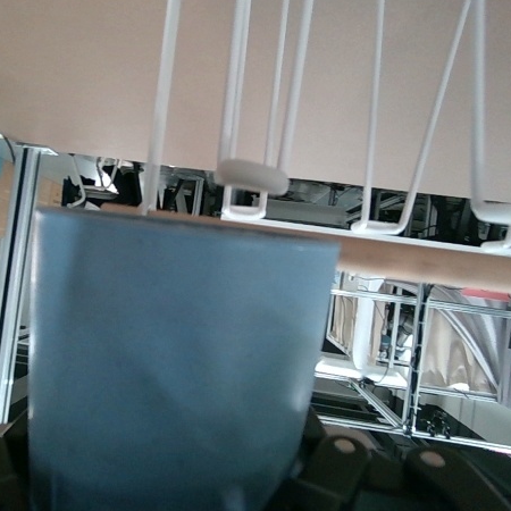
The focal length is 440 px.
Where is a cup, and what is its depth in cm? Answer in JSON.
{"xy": [176, 352], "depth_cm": 8.9}
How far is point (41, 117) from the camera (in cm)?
64.9
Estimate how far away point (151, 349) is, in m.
0.089
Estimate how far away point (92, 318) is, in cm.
9.0
